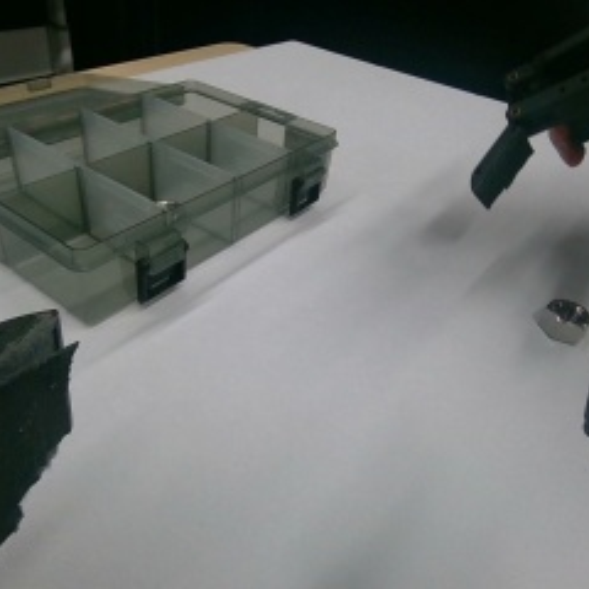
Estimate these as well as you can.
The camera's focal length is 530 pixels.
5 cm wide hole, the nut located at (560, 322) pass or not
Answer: Yes
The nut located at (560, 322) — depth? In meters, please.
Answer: 0.260 m
